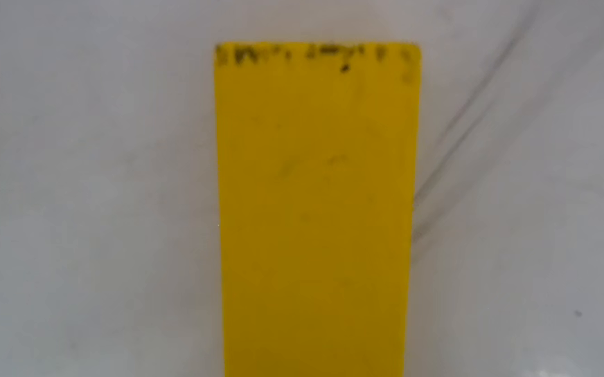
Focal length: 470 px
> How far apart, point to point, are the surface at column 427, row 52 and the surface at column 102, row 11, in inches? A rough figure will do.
About 2 in
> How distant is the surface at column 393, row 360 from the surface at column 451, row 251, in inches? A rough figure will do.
About 1 in
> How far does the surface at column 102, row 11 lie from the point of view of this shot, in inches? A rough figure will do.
About 3 in
